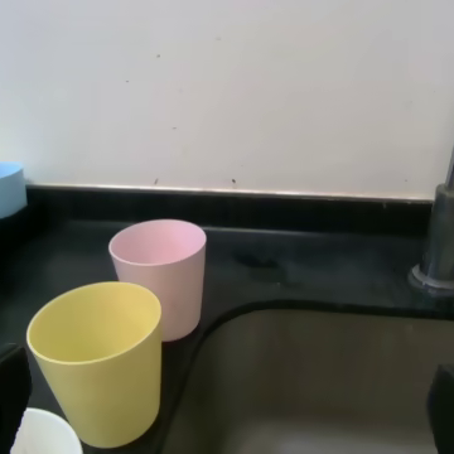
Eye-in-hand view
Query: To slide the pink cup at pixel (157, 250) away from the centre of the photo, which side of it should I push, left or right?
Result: right
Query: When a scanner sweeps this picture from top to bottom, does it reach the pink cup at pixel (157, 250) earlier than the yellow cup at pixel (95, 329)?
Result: yes
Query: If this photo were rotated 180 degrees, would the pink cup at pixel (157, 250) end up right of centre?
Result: yes
